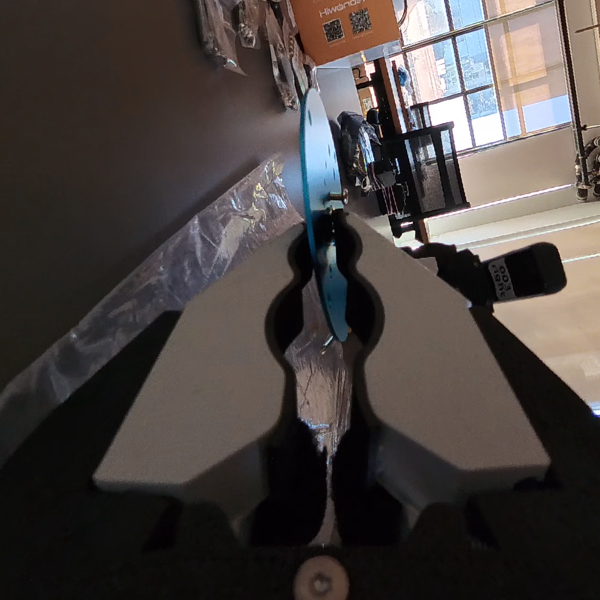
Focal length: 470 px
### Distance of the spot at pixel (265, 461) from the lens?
about 7.2 cm

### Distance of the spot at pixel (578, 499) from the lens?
about 6.2 cm

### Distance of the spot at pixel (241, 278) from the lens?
about 10.5 cm

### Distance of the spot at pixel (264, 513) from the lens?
about 17.7 cm

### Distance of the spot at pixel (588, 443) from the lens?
about 6.8 cm

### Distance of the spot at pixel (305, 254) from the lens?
about 11.9 cm

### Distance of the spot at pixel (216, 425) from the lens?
about 7.4 cm

